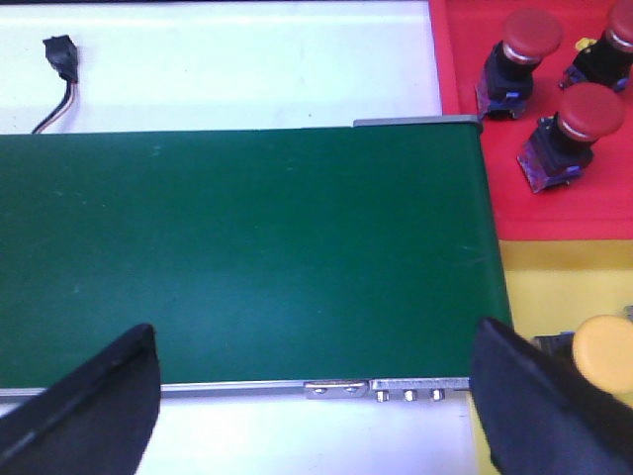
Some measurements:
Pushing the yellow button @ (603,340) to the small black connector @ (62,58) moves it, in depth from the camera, farther
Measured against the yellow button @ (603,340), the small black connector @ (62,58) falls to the left in the image.
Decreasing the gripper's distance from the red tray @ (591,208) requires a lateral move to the right.
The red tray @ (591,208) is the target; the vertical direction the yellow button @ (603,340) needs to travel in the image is up.
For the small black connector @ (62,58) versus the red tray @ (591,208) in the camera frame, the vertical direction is up.
